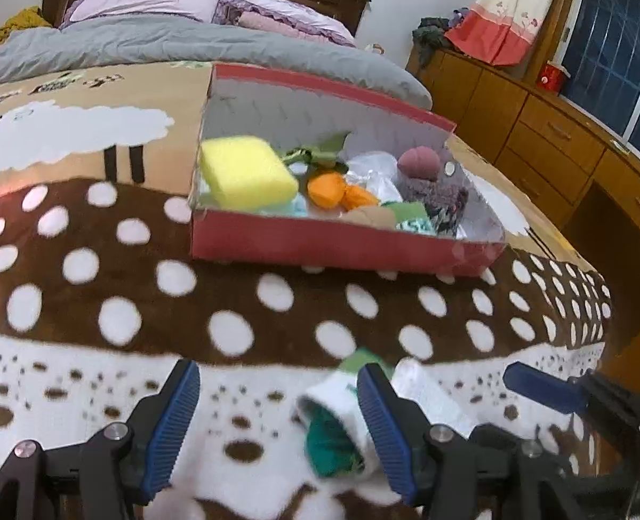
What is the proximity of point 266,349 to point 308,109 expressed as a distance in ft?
0.795

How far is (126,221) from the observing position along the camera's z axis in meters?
0.204

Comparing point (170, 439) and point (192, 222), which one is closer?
point (170, 439)

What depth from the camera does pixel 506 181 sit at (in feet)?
2.326

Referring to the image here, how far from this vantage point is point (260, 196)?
0.688 ft

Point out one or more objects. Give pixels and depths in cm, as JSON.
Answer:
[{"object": "yellow rectangular sponge", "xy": [248, 171], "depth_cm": 21.1}, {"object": "green cuff", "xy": [343, 426], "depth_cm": 13.1}, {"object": "crumpled orange cloth", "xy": [338, 191], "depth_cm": 26.8}, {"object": "dusty-pink egg-shaped makeup sponge", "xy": [419, 161], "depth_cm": 32.3}, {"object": "folded green-and-white sock", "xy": [413, 217], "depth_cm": 26.2}, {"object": "knotted green ribbon", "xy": [317, 153], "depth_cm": 26.6}]

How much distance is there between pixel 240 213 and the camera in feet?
0.611

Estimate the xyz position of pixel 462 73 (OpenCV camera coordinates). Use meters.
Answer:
(0.899, -1.129, 1.620)

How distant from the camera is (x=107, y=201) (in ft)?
0.681

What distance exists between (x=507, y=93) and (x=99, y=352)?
1904 mm

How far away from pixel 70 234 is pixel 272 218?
0.142 metres

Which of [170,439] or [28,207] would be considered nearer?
[170,439]

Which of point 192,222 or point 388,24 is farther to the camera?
point 388,24

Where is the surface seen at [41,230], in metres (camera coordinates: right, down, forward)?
(-0.193, -0.026, 0.168)

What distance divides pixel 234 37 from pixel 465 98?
141.8 cm

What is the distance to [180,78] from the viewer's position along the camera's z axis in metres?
0.562

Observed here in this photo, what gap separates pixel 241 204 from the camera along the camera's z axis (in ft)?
0.669

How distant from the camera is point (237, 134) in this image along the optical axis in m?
0.311
